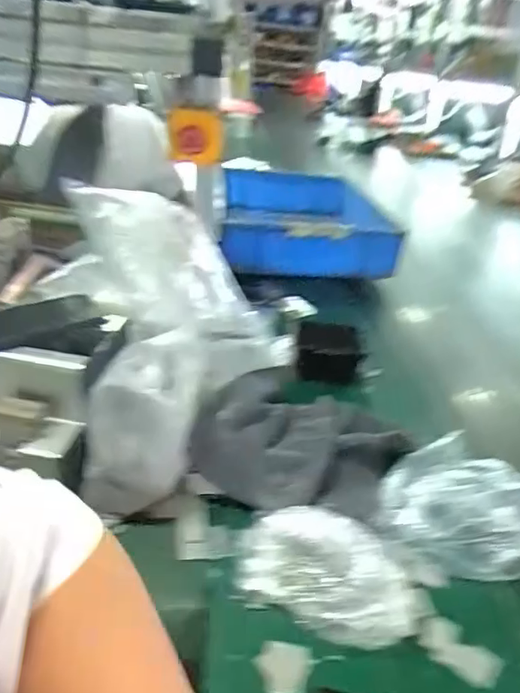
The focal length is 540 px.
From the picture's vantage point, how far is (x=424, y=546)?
0.534 m

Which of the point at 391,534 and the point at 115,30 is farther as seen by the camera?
the point at 115,30

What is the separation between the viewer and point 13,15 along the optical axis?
0.592 metres

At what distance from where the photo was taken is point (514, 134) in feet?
8.231

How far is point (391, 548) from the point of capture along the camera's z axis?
540 mm

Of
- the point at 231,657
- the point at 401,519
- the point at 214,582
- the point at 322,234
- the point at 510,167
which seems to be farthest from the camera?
the point at 510,167

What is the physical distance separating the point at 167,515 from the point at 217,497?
2.39 inches

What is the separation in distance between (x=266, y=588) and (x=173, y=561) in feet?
0.306

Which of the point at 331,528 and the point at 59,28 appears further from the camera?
the point at 59,28

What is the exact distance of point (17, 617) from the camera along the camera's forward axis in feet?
0.971

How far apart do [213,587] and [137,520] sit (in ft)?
0.336

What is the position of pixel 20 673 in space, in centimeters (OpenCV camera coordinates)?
(-13.4, 18.2, 29.9)

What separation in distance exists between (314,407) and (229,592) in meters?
0.257

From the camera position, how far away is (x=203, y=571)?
0.506 metres

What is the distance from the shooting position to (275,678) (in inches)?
16.94

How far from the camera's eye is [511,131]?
8.285ft

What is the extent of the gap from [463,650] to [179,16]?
0.682 meters

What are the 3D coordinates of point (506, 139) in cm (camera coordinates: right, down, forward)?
(118.2, -99.4, 257.0)

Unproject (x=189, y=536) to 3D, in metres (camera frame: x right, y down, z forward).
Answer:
(-0.070, 0.189, 0.532)

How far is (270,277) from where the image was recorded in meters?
1.187

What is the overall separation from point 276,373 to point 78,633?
17.47 inches

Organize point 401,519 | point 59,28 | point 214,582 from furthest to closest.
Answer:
point 59,28, point 401,519, point 214,582

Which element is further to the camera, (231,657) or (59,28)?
(59,28)
